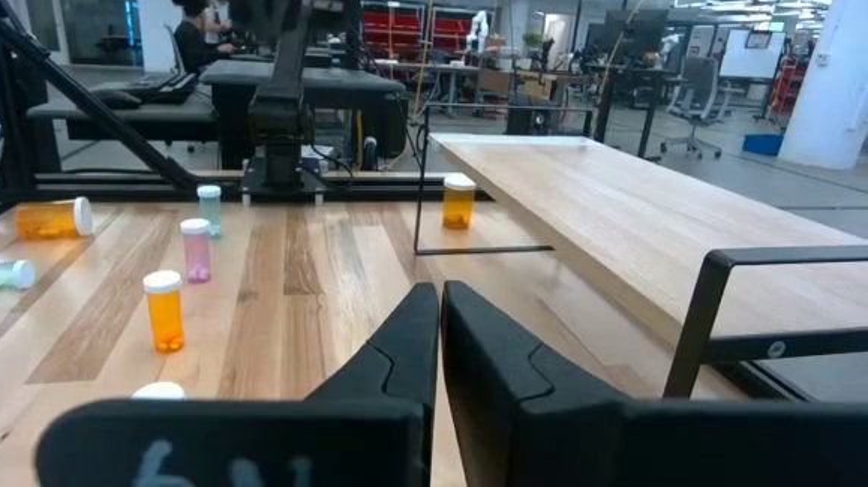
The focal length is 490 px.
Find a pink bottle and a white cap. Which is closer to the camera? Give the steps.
Pink bottle: pixel (194, 227), depth ≈ 47.0 cm
White cap: pixel (164, 282), depth ≈ 36.6 cm
Comparison: 36.6 < 47.0
Closer to the camera: white cap
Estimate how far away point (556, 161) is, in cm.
45.6
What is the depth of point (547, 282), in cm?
54.3
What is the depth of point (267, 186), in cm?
73.5
